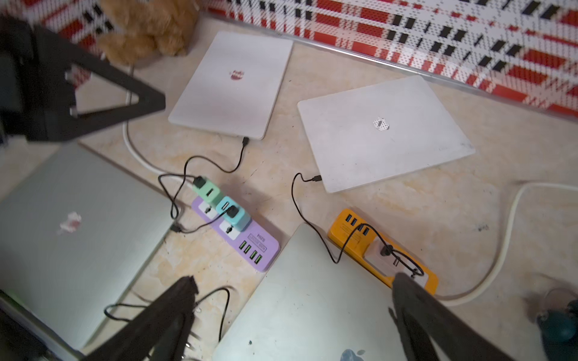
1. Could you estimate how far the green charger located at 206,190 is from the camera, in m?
The depth is 0.295 metres.
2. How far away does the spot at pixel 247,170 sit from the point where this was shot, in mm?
Depth: 396 millimetres.
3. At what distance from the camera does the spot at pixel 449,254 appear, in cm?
Depth: 32.5 centimetres.
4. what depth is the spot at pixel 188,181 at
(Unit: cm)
Around 38.8 centimetres.
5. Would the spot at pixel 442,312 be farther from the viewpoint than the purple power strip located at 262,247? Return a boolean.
False
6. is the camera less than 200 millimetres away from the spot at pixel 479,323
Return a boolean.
False
